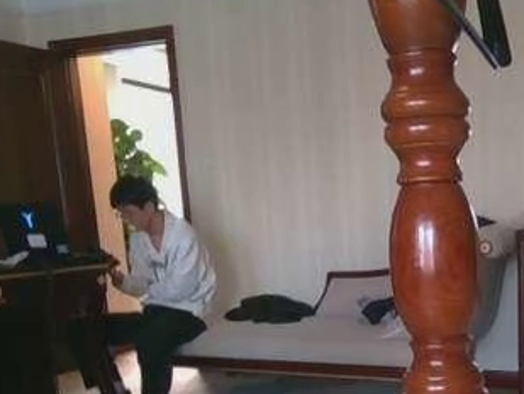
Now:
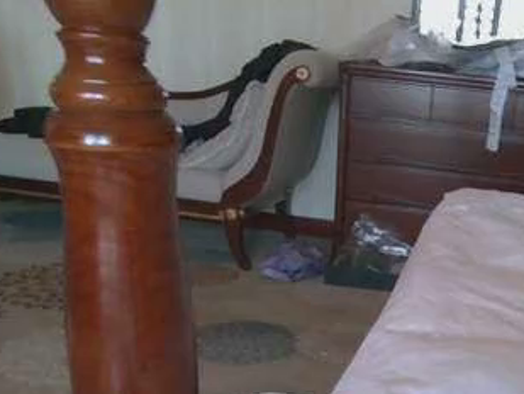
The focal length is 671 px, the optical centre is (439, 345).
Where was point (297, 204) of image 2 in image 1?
[480, 359]
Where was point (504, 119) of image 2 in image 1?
out of view
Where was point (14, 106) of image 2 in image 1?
[240, 296]
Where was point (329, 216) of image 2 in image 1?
[513, 369]
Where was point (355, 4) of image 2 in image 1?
[523, 177]
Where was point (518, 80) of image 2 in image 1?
out of view
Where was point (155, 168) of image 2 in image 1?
out of view
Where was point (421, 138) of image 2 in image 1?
out of view
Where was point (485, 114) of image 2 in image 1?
out of view
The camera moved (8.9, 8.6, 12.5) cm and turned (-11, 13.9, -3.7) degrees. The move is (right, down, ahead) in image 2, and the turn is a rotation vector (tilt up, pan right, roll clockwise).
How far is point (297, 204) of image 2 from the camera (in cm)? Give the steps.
Match in image 1: (480, 359)
Lens distortion: small
Corrected for the turn = (480, 359) rotated by (11, -13.9, 3.7) degrees = (318, 225)
Shift in x = 318 - 297 = 21 px
Pixels from centre = 318 - 439 = -121 px
Depth = (focal length * move right - pixels from centre * move ahead) / shift = (671 * 8.9 - (-121) * 12.5) / 21 = (5971.9 - (-1512.5)) / 21 = 7484.4 / 21 = 356.4 cm
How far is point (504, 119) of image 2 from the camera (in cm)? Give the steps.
Match in image 1: out of view, so can't triangulate
Estimated depth ≈ 285.3 cm
